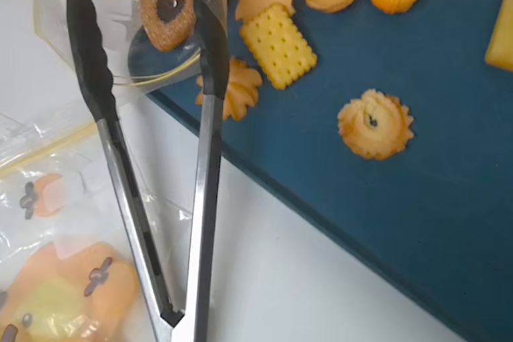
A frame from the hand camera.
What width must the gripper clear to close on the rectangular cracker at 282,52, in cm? 3.4
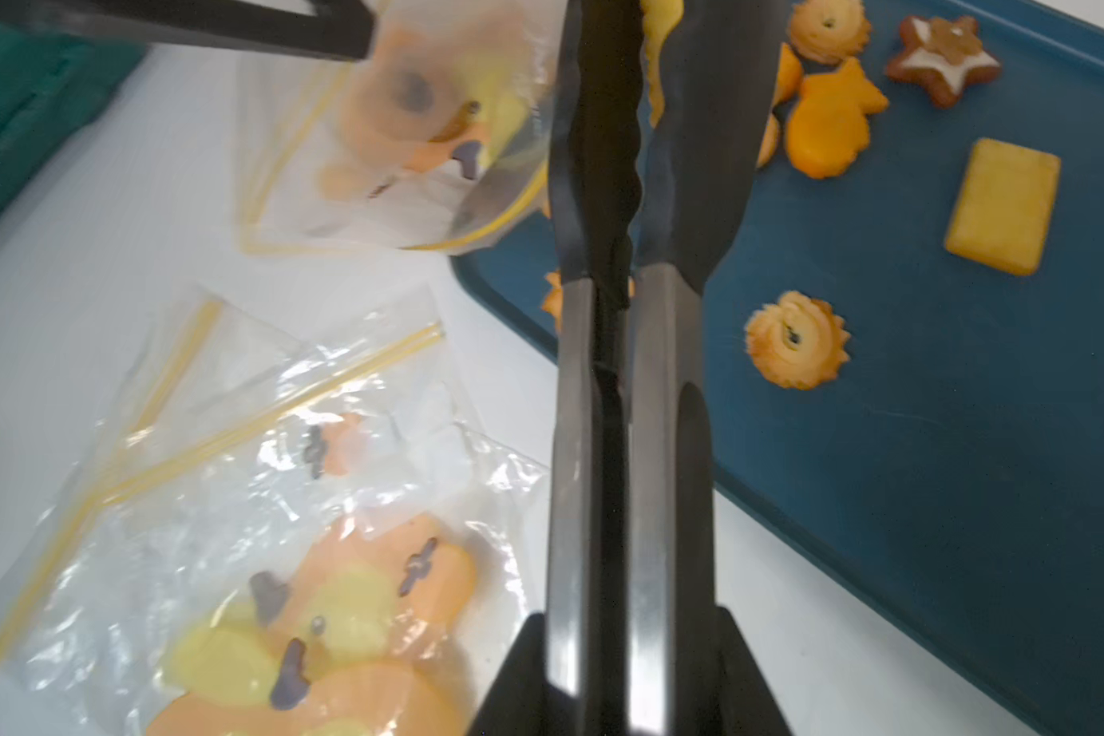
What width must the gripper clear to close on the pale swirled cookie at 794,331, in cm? 4.2
